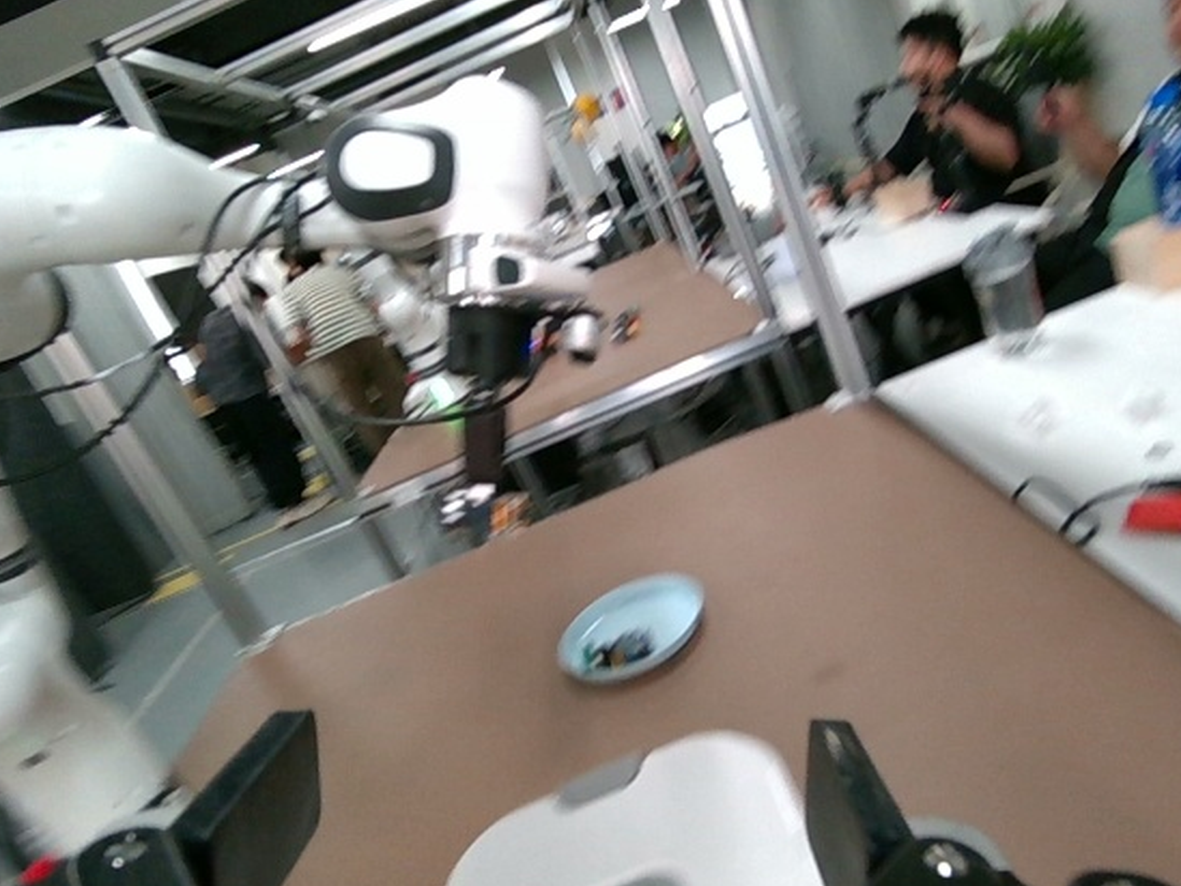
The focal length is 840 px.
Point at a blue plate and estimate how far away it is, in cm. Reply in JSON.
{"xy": [650, 613], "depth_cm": 104.3}
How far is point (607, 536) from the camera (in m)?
1.315
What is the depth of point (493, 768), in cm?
89.5
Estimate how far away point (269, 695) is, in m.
1.288
